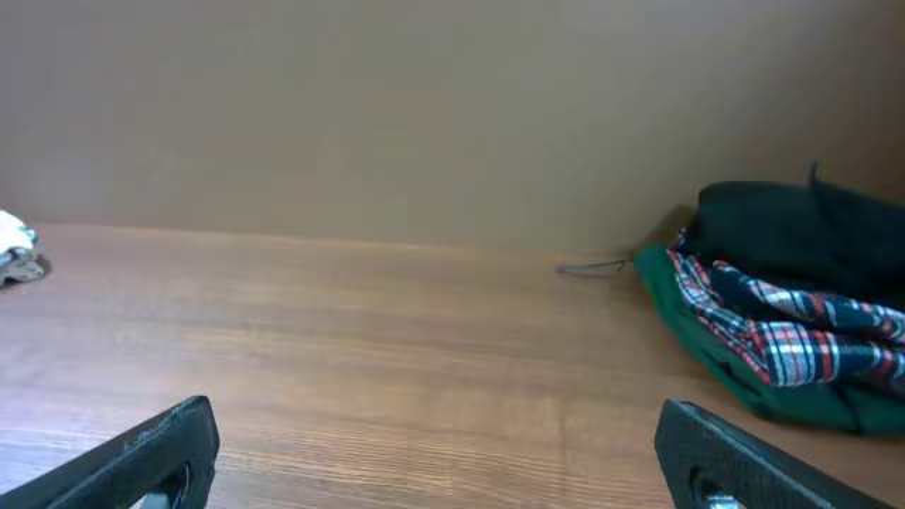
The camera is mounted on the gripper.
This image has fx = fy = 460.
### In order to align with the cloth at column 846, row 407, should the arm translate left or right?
right

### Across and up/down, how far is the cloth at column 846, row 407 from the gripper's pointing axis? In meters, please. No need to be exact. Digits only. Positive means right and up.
0.29, -0.17

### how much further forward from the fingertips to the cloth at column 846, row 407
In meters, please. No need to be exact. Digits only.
0.18

